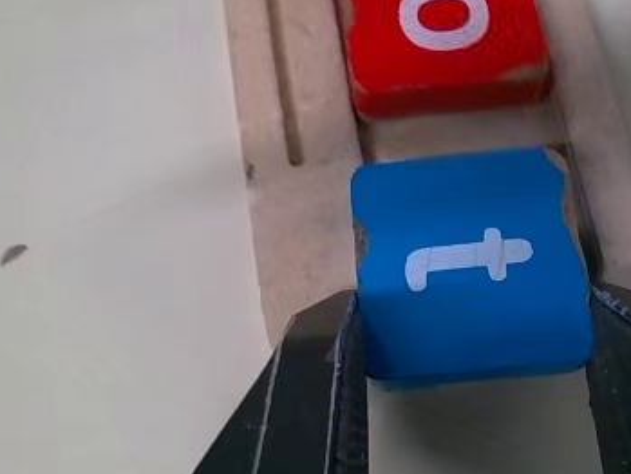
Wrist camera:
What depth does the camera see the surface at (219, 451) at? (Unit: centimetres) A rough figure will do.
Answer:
About 7cm.
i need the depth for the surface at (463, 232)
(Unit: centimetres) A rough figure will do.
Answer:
About 10cm.
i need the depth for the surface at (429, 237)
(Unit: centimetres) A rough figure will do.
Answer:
About 10cm.
